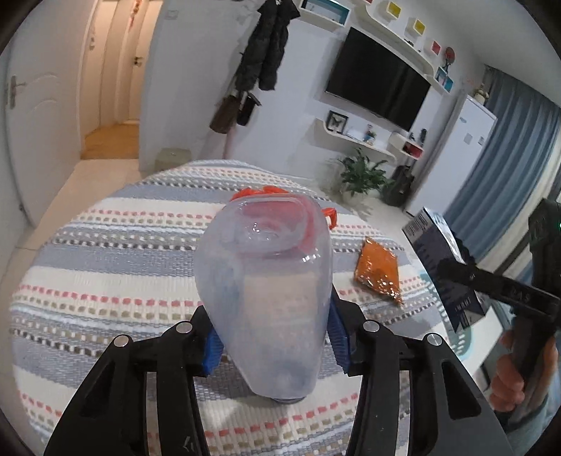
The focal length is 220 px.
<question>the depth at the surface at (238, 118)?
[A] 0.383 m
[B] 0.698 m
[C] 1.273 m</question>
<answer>C</answer>
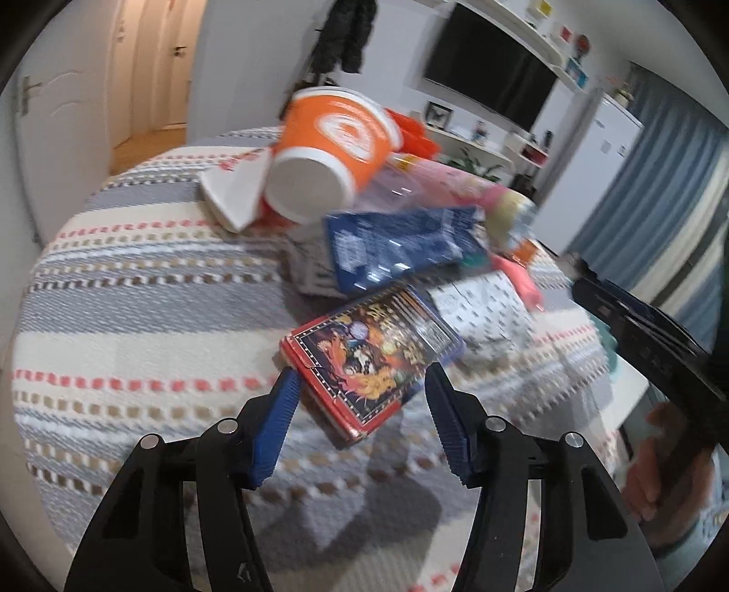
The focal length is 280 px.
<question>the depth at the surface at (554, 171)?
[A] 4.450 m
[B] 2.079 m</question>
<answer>B</answer>
